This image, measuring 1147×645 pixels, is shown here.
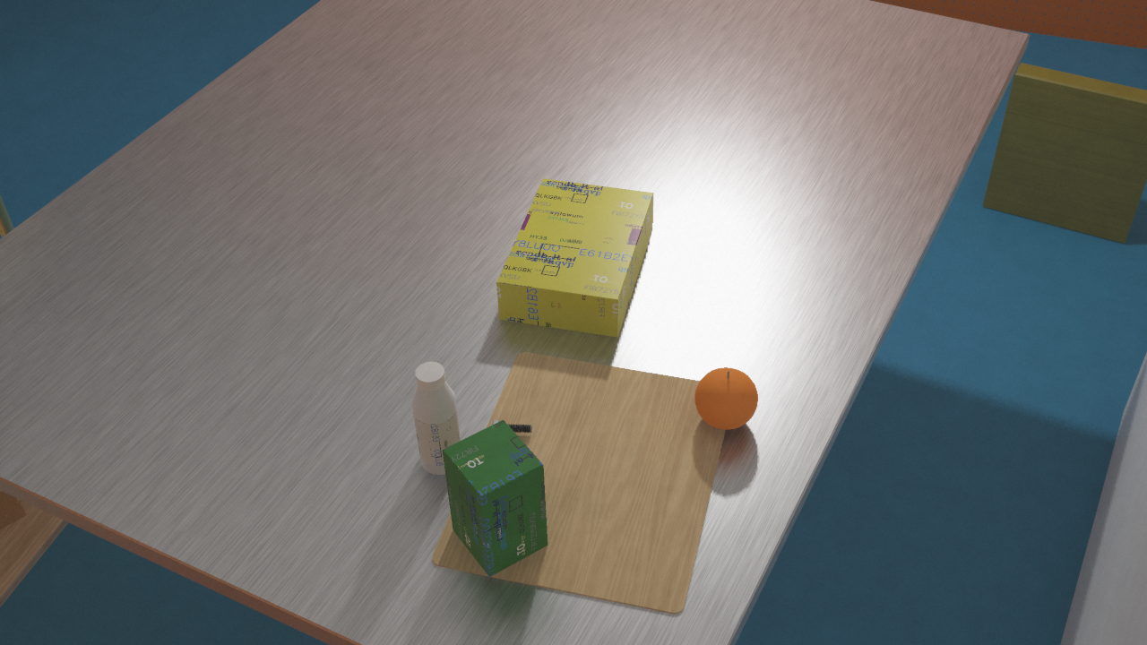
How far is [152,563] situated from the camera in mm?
2198

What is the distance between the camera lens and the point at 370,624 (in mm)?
1231

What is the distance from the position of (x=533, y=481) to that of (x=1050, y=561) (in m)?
1.30

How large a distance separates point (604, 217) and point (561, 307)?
0.15 m

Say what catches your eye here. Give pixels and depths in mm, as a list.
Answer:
- bottle [434,416]: 1310 mm

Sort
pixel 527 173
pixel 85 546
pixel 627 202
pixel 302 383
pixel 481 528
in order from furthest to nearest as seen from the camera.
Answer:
pixel 85 546 > pixel 527 173 > pixel 627 202 > pixel 302 383 > pixel 481 528

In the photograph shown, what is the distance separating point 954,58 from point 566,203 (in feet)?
2.47

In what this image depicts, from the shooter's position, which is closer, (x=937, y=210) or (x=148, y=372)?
(x=148, y=372)

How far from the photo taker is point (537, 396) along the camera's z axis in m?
1.45

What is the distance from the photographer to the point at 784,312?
1555 millimetres

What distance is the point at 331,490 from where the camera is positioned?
135.9cm

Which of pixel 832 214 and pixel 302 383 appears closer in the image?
pixel 302 383

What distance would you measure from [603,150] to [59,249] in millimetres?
752

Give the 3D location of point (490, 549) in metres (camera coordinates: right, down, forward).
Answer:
(-0.081, 0.222, 1.240)

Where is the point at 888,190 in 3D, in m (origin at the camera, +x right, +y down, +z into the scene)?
(0.431, -0.181, 1.735)

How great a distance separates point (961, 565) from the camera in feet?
7.09

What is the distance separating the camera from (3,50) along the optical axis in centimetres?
351.7

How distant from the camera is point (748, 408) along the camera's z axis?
1.38 meters
